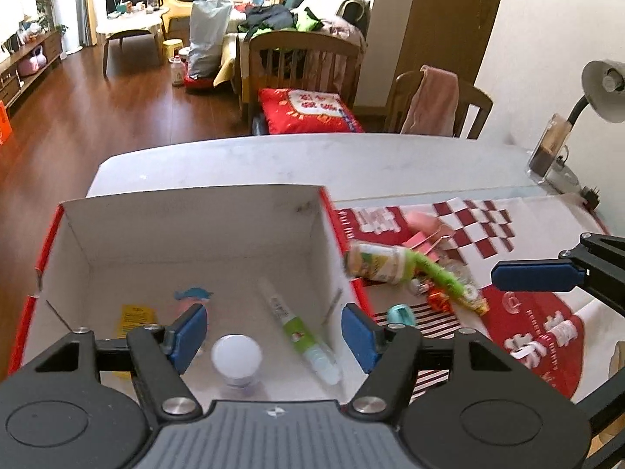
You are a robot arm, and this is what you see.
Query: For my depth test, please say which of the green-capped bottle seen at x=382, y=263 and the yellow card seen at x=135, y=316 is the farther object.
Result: The green-capped bottle.
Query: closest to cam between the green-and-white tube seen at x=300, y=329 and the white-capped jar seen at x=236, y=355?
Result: The white-capped jar.
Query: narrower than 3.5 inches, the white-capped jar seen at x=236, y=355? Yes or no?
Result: Yes.
